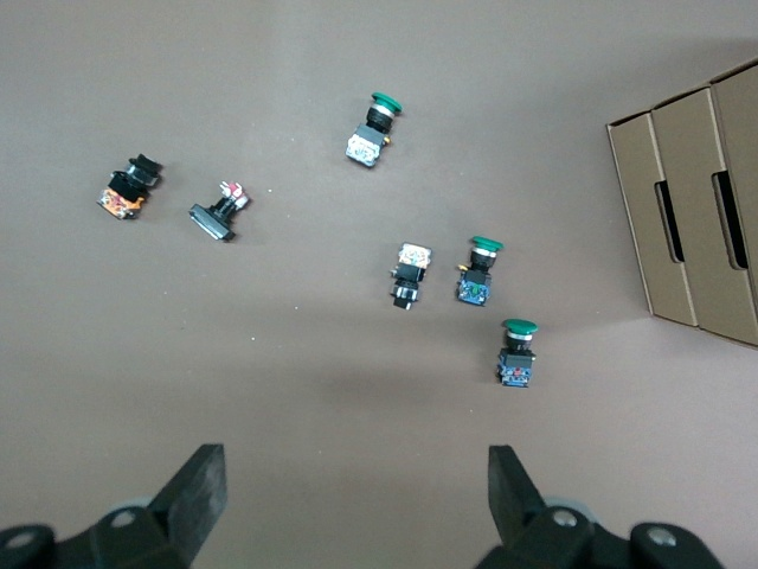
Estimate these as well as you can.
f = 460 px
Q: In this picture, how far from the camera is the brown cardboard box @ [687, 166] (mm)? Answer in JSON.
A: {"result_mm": 429}
